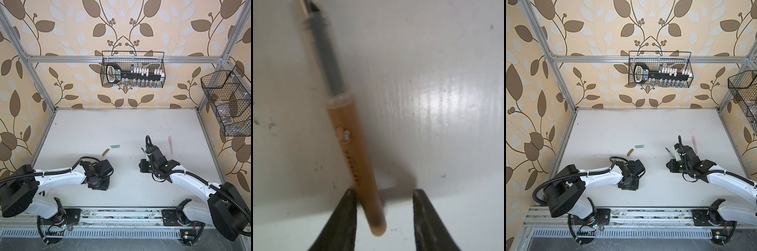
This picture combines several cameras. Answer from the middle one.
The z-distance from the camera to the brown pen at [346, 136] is 2.9 inches.
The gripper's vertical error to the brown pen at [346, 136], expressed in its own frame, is 1.6 inches up.
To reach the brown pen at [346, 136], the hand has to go left.
